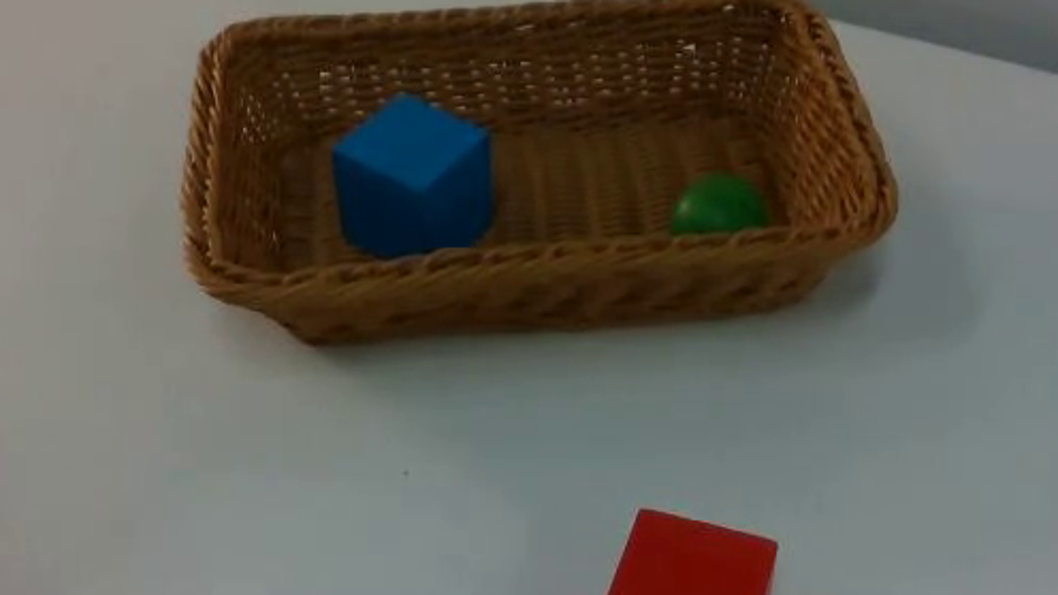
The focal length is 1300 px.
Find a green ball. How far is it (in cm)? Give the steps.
Location: (719, 201)
Edge pixels: (677, 205), (762, 199)
Apparent size = sqrt((762 - 677)^2 + (205 - 199)^2) = 85 px
Real size ≈ 3.7 cm
Depth = focal length * real size / apparent size = 1300 * 3.7 / 85 = 56.6 cm
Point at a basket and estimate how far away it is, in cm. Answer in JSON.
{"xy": [611, 101], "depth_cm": 65.2}
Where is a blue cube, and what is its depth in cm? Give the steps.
Location: (412, 169)
Edge pixels: (336, 179), (489, 172)
Apparent size = sqrt((489 - 336)^2 + (179 - 172)^2) = 153 px
Real size ≈ 6.7 cm
Depth = focal length * real size / apparent size = 1300 * 6.7 / 153 = 56.9 cm
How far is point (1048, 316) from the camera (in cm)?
57.6
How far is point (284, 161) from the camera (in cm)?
64.5
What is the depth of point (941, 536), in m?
0.496
